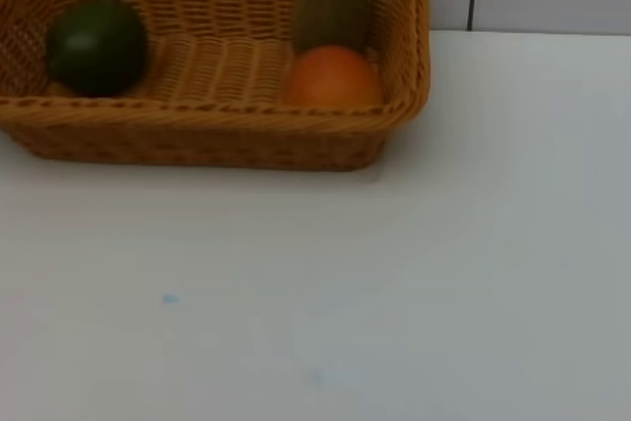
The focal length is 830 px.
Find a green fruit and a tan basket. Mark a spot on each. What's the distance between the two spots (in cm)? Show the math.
Green fruit: at (98, 40), depth ≈ 56.7 cm
Tan basket: at (205, 106), depth ≈ 51.7 cm
Offset across the image ≈ 9.8 cm
Depth offset = 56.7 − 51.7 = 5.0 cm
Distance = √(offset across the image² + depth offset²) = √(9.8² + 5.0²) = 11.0 cm
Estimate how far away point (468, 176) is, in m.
0.571
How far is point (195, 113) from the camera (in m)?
0.509
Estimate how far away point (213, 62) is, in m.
0.643
